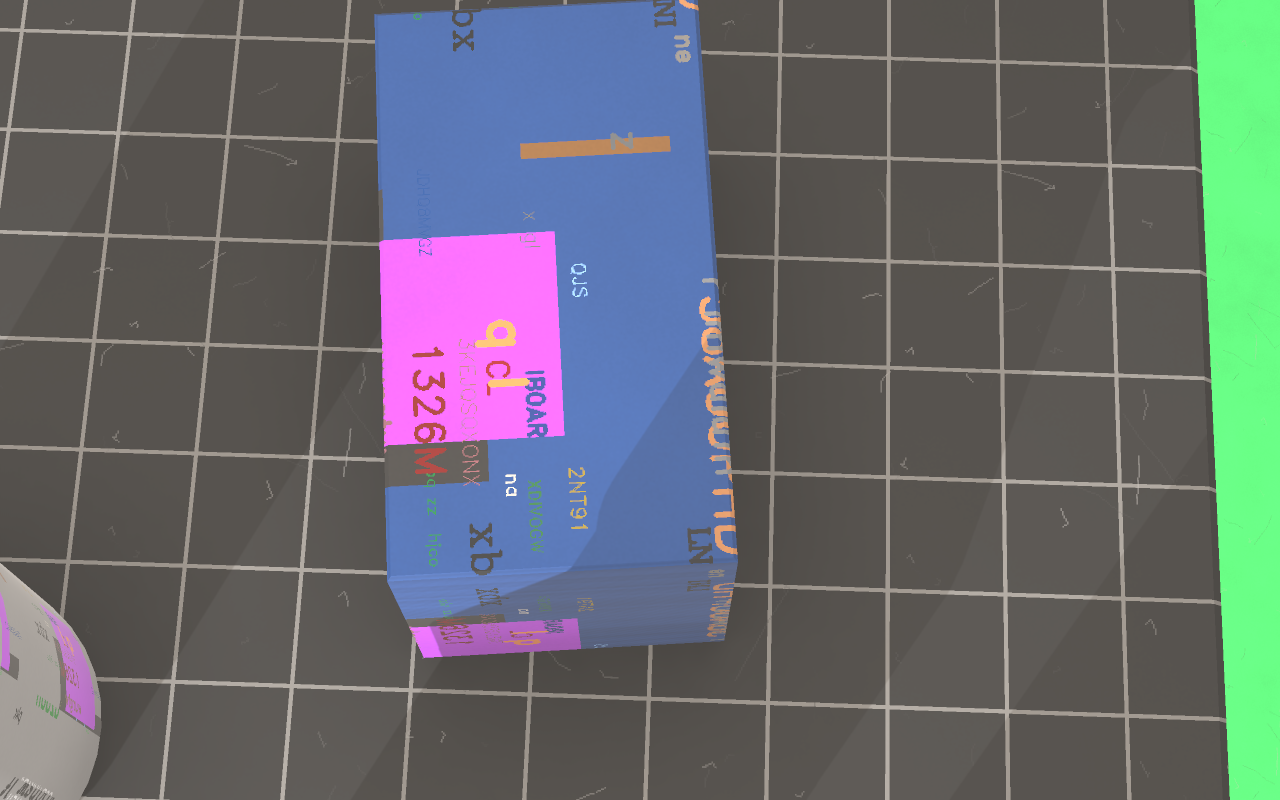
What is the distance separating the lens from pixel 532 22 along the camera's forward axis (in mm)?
434

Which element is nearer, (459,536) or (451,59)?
(459,536)

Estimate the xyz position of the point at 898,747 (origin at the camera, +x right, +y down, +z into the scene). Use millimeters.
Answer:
(54, 72, 464)

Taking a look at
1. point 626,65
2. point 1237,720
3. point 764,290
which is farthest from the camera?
point 1237,720

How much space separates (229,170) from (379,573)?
0.330ft

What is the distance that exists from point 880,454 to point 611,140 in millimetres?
102

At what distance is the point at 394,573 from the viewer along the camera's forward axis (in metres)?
0.40

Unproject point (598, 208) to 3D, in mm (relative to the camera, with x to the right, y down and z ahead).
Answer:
(-8, -36, 422)

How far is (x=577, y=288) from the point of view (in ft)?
1.37

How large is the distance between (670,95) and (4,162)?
0.17m

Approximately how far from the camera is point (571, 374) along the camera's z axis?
1.352 ft

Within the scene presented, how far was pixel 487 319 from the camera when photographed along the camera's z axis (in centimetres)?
41.5

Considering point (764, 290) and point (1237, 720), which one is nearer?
point (764, 290)

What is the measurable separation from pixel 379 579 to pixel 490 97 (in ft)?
0.36

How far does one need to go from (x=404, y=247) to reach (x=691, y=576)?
8.2cm

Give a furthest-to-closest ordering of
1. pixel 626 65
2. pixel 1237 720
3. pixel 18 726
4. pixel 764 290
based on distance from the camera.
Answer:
pixel 1237 720
pixel 764 290
pixel 626 65
pixel 18 726

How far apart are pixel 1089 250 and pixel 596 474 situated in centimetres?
14.9

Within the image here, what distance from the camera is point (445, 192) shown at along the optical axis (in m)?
0.42

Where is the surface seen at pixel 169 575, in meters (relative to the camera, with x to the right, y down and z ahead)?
(-0.100, 0.037, 0.475)

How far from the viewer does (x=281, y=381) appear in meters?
0.49

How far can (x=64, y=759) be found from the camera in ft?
1.43

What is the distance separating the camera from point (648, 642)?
0.47 meters
